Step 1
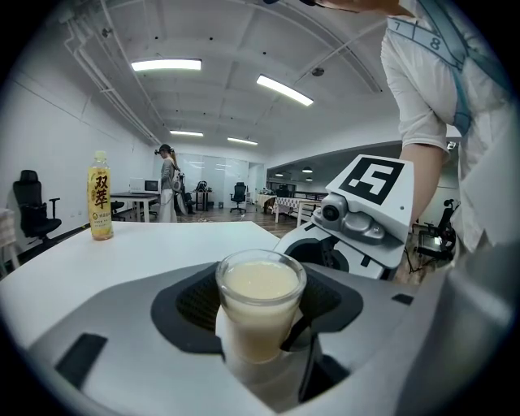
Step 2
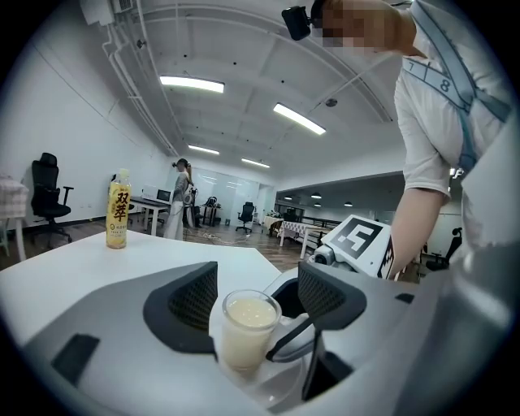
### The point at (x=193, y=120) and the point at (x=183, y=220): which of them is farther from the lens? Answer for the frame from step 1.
Looks like the point at (x=193, y=120).

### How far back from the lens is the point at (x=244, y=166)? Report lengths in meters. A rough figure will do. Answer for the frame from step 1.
I'd say 5.8 m.

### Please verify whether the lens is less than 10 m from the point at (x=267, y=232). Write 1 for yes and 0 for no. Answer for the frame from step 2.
1

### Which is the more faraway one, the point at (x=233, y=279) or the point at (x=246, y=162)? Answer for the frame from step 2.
The point at (x=246, y=162) is deeper.

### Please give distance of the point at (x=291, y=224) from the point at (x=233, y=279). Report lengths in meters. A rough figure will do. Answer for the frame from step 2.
Somewhere around 3.2 m.

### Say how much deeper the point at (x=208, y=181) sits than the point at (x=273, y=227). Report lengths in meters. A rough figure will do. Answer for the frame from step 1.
About 2.1 m.

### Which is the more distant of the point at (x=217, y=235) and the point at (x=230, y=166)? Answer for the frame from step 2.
The more distant is the point at (x=230, y=166).

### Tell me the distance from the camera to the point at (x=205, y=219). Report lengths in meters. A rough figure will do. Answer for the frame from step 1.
3.5 m, roughly.

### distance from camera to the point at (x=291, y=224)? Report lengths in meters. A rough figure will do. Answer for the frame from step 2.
It's about 3.3 m away.

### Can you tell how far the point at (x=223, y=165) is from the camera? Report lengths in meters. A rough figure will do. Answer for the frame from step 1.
Maybe 5.4 m.

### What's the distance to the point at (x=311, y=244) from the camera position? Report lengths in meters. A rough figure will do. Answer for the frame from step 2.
The point at (x=311, y=244) sits about 3.9 m away.

